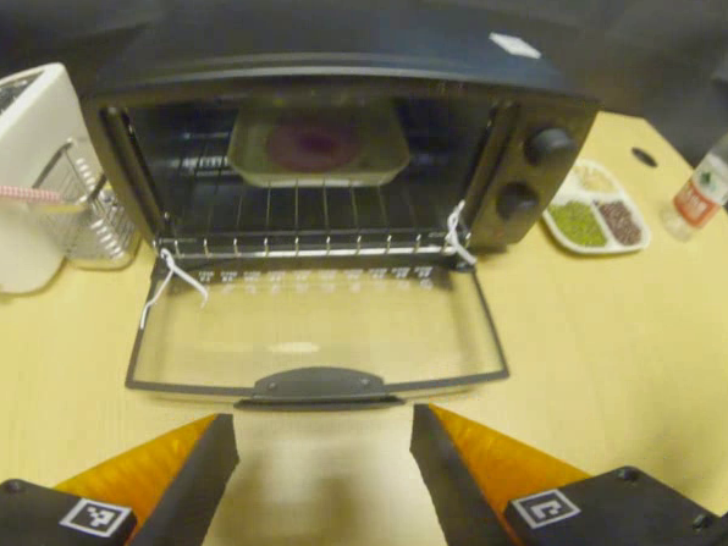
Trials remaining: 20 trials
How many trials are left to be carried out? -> 20 trials
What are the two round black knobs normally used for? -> Adjusting the appliance's settings
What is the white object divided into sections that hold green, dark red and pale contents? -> It is a divided tray holding what appear to be beans or grains.
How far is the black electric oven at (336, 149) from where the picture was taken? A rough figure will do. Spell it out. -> Thirty-five centimetres.
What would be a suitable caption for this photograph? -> Open toaster oven before a robotic gripper
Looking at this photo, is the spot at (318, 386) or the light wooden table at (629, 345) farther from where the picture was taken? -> The light wooden table.
